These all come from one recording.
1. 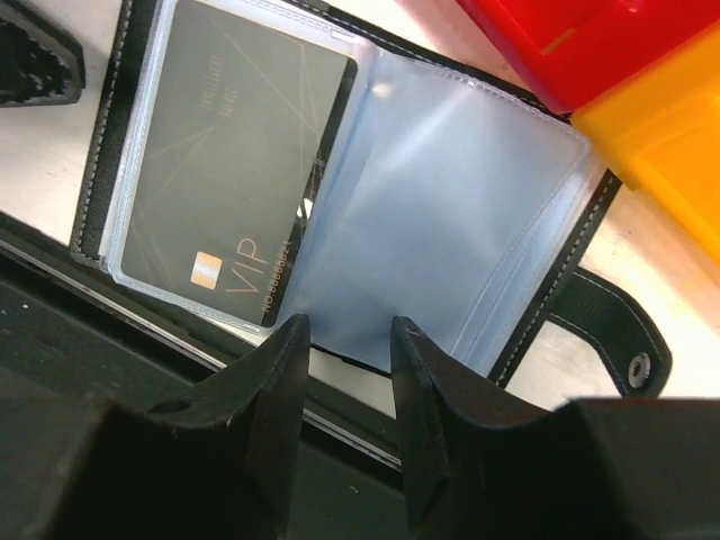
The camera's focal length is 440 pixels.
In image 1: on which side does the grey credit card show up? left
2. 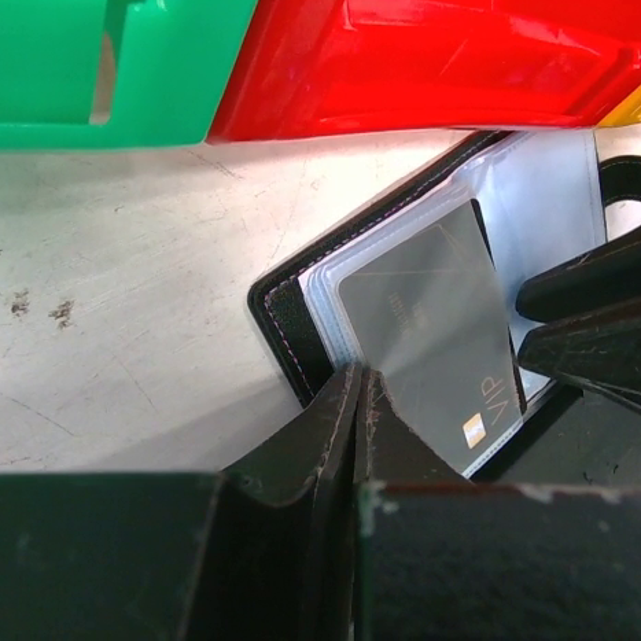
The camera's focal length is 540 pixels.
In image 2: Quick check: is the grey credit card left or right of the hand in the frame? right
